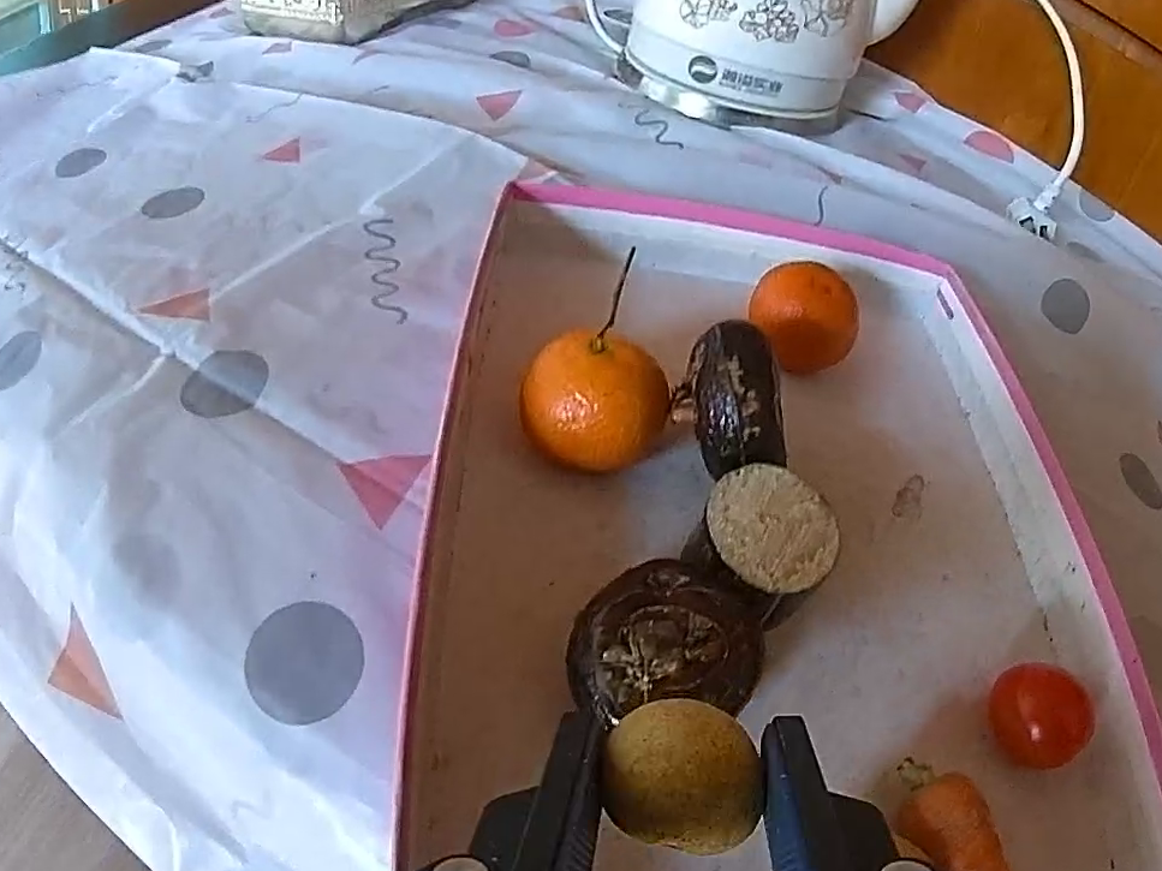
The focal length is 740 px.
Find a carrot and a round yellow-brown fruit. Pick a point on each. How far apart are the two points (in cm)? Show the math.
Carrot: pixel (961, 835), depth ≈ 15.0 cm
Round yellow-brown fruit: pixel (681, 775), depth ≈ 10.5 cm
Offset in the image plane ≈ 7.2 cm
Depth offset = 15.0 - 10.5 = 4.5 cm
Straight-line distance = √(offset in the image plane² + depth offset²) = √(7.2² + 4.5²) = 8.5 cm
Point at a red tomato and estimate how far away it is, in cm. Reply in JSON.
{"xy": [1042, 715], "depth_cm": 17.3}
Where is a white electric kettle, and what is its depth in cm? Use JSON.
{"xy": [757, 6], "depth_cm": 33.4}
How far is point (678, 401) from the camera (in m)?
0.20
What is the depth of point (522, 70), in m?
0.38
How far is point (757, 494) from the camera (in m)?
0.18
